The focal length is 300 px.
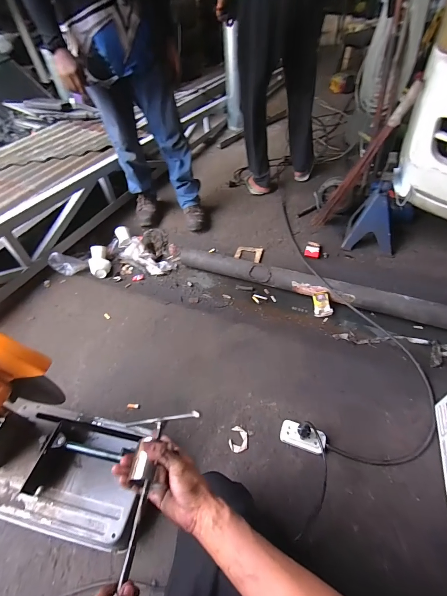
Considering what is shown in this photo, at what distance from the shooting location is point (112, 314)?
4.039ft

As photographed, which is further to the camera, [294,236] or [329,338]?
[294,236]

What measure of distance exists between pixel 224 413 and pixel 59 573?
1.727ft

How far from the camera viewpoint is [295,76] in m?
1.46

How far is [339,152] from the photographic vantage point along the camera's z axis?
6.562ft

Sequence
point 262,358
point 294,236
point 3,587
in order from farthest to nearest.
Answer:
point 294,236 → point 262,358 → point 3,587

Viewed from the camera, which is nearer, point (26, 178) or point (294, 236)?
point (294, 236)

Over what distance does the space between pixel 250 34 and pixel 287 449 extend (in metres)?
1.64

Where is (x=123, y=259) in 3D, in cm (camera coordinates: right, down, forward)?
(-51.5, -19.7, 153.7)

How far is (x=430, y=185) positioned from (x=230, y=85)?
75.13 inches

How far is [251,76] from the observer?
140.9 centimetres

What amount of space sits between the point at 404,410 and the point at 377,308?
42.6 cm

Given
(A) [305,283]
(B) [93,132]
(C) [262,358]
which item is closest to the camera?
(C) [262,358]

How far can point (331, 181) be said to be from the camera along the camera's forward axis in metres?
1.54

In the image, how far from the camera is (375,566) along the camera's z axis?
676mm

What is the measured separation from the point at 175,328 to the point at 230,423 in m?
0.42

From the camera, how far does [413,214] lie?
143.1cm

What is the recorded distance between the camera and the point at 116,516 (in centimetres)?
69.0

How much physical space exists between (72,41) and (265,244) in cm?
111.7

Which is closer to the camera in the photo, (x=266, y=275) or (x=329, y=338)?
(x=329, y=338)

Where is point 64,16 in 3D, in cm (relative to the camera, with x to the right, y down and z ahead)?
(-60.1, -106.0, 112.1)

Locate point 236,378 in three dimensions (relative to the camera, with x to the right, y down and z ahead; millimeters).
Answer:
(42, 270, 995)

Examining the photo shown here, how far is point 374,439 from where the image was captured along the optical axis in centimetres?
84.5
